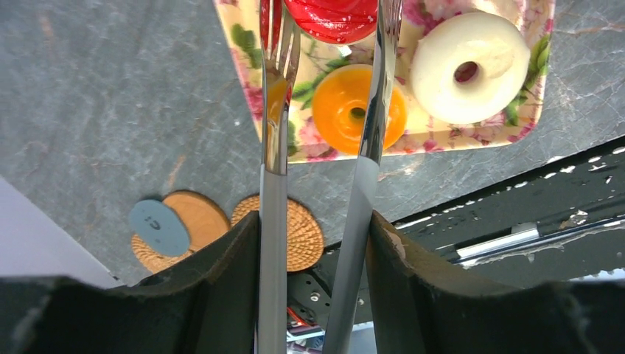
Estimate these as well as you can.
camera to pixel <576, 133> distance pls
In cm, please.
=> 22.9 cm
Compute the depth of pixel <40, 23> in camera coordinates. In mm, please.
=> 295 mm
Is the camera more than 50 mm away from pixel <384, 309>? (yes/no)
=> yes
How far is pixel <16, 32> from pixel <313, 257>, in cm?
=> 37.0 cm
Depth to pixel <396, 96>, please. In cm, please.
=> 21.5 cm
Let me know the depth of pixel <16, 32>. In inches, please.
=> 12.1 in
